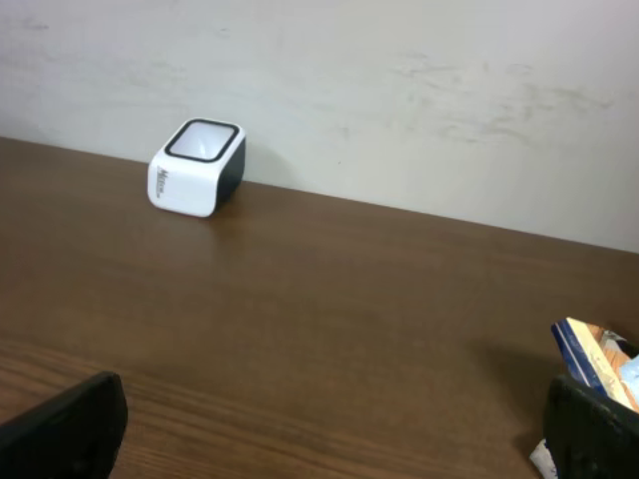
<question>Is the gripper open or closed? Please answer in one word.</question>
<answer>Open</answer>
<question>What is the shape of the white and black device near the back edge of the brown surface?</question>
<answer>It is box-shaped with rounded corners.</answer>
<question>Depth to the spot at (553, 162), please. Answer in mm. A rough figure will do. Say it as you would aloud.</question>
<answer>five hundred sixty-nine millimetres</answer>
<question>Depth-wise, the spot at (183, 345) or the scuffed white wall located at (377, 93): which comes first?</question>
<answer>the spot at (183, 345)</answer>
<question>i need the depth for the spot at (71, 446)
Answer in mm. A rough figure will do. Say it as you would aloud.</question>
<answer>seventy-eight millimetres</answer>
<question>How far is the scuffed white wall located at (377, 93) to the spot at (183, 345)? Answer in mm. A rough figure will do. Say it as you would aloud.</question>
<answer>four hundred two millimetres</answer>
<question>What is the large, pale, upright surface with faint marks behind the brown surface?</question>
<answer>It is a wall.</answer>
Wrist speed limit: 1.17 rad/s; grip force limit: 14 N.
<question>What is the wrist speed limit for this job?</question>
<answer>The wrist speed limit is 1.17 rad/s.</answer>
